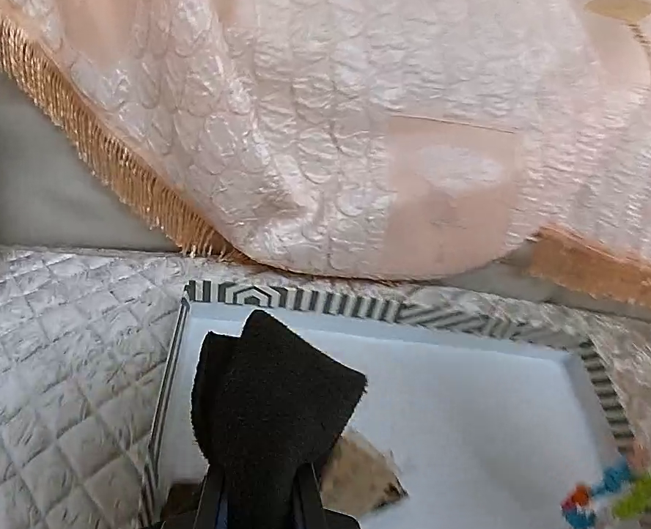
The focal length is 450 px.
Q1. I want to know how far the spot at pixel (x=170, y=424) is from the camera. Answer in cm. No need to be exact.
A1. Depth: 22 centimetres.

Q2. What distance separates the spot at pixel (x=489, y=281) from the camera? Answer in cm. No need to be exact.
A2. Its depth is about 40 centimetres.

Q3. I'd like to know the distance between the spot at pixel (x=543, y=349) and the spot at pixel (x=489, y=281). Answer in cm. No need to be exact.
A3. Best guess: 8 centimetres.

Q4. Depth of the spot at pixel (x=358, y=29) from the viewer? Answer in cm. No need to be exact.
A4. 30 centimetres.

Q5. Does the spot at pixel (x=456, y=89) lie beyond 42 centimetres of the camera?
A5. no

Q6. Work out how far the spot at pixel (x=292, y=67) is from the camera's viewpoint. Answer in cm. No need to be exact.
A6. Around 31 centimetres.

